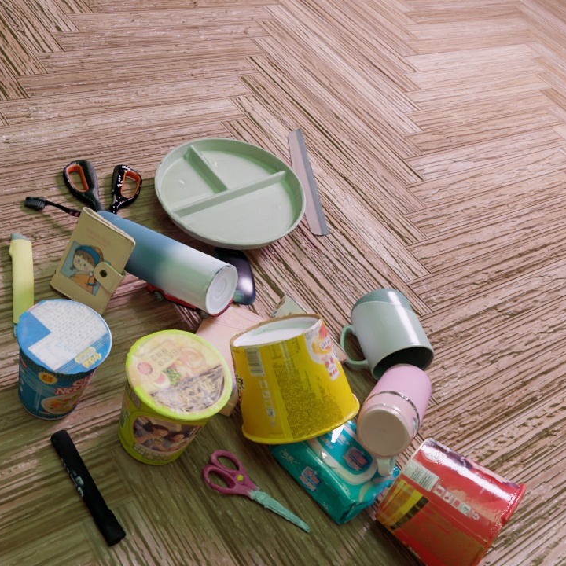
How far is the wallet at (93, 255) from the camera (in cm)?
89.3
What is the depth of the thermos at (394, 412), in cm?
83.6
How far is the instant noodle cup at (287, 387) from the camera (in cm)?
81.3
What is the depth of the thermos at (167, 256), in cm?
90.3
